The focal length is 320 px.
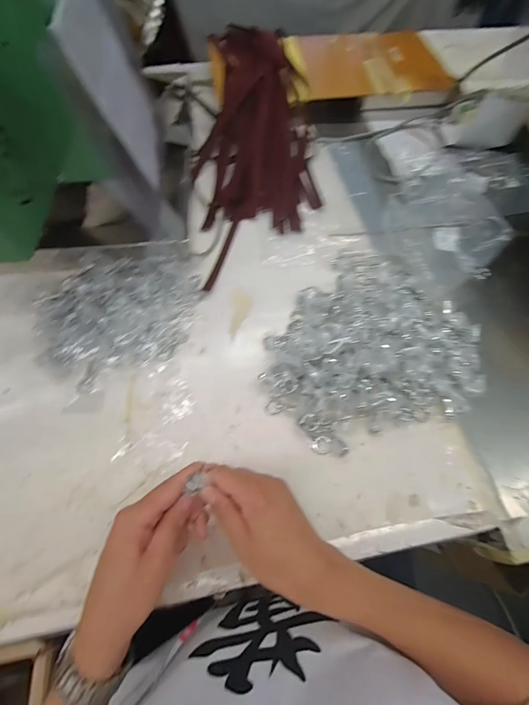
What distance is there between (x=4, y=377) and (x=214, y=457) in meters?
0.332

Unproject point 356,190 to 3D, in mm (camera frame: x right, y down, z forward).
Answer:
(191, -336, 665)

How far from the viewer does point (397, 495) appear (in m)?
0.406

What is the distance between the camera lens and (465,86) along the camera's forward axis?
0.760m

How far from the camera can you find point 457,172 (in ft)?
2.233

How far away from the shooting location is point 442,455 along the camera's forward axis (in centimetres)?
42.6

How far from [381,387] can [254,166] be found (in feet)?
1.749

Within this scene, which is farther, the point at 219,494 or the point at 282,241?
the point at 282,241

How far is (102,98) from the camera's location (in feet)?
1.201

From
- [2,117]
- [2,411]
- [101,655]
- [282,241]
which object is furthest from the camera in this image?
[282,241]

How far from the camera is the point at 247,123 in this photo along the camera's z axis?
27.96 inches

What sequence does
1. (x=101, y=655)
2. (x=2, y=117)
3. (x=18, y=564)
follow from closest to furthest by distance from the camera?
(x=101, y=655), (x=2, y=117), (x=18, y=564)

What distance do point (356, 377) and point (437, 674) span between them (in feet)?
0.956

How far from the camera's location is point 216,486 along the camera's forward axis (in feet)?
1.049

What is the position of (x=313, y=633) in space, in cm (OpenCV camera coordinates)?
(4.5, 26.0, 29.7)

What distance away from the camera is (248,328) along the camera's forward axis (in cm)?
52.0

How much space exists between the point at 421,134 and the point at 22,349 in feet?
2.980

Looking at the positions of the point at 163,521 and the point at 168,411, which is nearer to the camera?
the point at 163,521

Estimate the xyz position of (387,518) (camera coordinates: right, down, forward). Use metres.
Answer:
(0.151, 0.204, 0.394)

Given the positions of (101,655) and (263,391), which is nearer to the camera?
(101,655)

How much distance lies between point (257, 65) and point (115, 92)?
1.651 ft

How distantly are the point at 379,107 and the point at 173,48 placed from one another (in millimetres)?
1213

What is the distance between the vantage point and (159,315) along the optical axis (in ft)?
1.700
